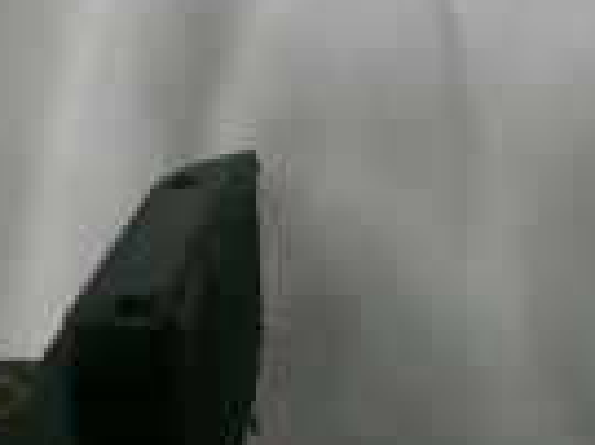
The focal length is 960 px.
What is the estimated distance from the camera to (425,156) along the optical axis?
0.337 feet

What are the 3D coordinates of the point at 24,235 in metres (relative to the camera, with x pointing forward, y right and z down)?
(0.111, -0.031, 0.001)

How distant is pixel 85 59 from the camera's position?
0.395ft

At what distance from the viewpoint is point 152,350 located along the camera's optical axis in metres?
0.069

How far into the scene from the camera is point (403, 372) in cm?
9.4

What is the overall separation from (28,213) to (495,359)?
5.6 centimetres

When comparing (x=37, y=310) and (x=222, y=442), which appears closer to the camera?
(x=222, y=442)

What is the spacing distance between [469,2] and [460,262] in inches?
1.31

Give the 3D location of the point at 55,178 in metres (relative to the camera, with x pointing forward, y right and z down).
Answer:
(0.114, -0.028, -0.005)

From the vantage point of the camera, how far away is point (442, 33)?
109 millimetres

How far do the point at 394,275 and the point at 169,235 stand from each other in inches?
1.05

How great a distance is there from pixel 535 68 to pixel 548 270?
0.078ft

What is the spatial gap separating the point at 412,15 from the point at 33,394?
65 mm

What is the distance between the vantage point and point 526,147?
0.100 m

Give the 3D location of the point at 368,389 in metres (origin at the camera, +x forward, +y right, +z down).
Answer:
(0.095, 0.007, 0.016)

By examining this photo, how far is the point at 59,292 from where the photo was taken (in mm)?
107

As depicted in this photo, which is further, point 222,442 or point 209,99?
point 209,99

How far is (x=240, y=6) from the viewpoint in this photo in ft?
0.395

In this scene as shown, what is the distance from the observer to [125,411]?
0.071 metres
